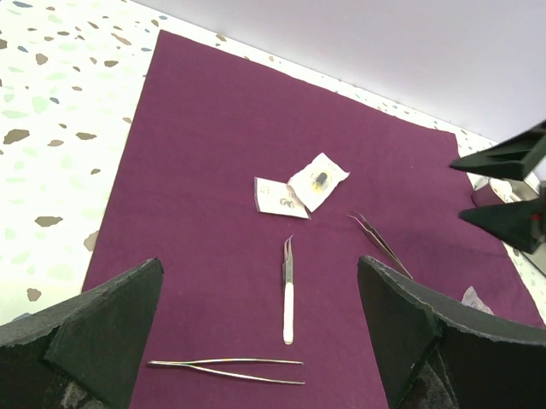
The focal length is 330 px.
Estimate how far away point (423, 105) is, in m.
0.74
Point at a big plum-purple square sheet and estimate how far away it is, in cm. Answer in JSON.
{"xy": [223, 119], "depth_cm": 44.7}
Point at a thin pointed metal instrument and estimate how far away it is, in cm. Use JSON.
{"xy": [192, 364], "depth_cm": 26.4}
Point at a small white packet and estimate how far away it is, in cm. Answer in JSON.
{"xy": [313, 183], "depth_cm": 44.2}
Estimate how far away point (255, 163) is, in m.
0.43
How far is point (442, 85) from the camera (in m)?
0.70
